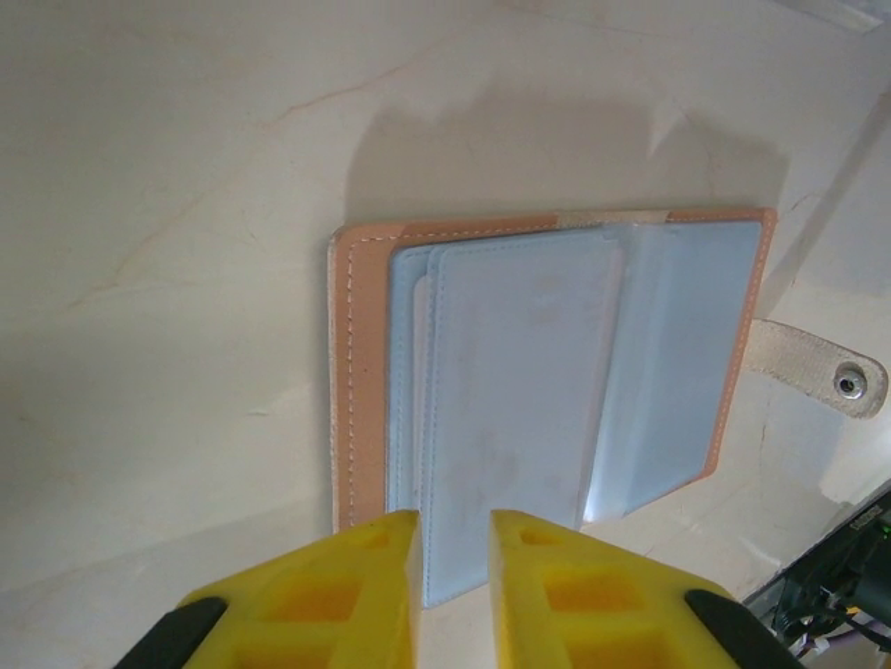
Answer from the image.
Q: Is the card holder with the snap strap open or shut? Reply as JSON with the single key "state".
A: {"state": "open"}
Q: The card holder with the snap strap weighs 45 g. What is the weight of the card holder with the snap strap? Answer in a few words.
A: 45 g
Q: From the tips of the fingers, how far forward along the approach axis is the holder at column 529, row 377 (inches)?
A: 2.0 in
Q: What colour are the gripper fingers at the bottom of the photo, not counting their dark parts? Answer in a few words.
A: Yellow
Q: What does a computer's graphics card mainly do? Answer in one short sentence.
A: It produces the images that are shown on the screen.
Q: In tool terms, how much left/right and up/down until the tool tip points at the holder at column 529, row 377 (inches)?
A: 0.7 in to the right, 0.1 in up
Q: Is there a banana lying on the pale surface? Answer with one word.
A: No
